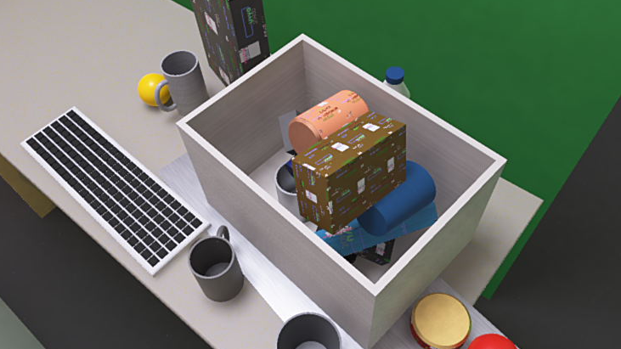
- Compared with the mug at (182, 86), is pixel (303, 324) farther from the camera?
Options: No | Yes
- No
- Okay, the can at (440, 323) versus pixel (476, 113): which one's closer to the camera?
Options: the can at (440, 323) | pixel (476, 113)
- the can at (440, 323)
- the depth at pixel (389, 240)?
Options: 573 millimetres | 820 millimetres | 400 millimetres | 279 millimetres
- 820 millimetres
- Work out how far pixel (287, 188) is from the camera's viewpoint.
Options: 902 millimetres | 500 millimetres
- 902 millimetres
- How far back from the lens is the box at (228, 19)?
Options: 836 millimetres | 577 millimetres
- 836 millimetres
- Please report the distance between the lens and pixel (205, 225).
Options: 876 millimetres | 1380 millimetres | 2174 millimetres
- 876 millimetres
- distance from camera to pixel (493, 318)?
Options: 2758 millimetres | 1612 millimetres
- 1612 millimetres
